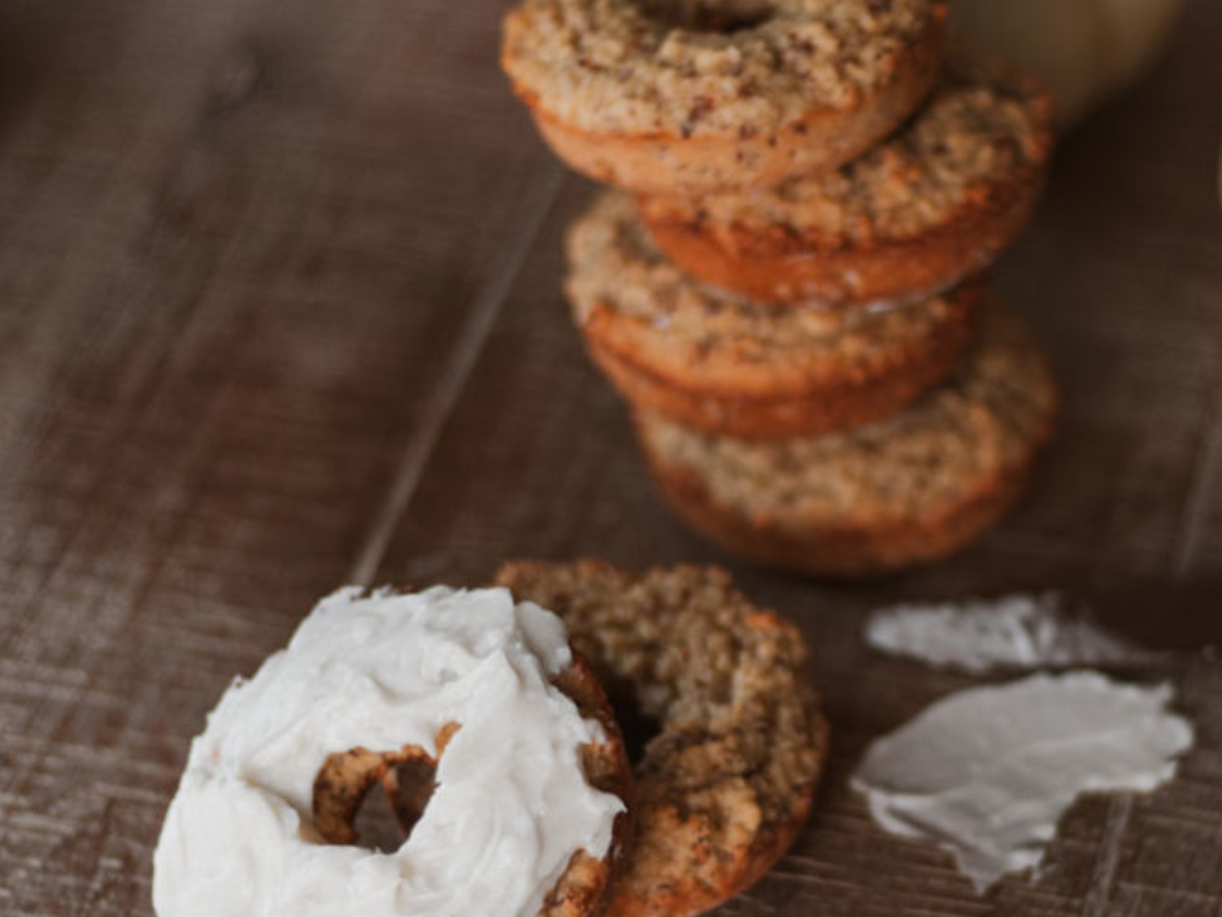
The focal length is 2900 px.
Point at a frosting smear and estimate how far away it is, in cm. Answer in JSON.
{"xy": [1019, 764], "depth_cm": 52.4}
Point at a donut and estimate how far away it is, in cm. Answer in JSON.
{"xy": [447, 869], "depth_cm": 45.9}
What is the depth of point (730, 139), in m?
0.486
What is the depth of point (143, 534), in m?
0.561
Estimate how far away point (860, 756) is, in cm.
52.8
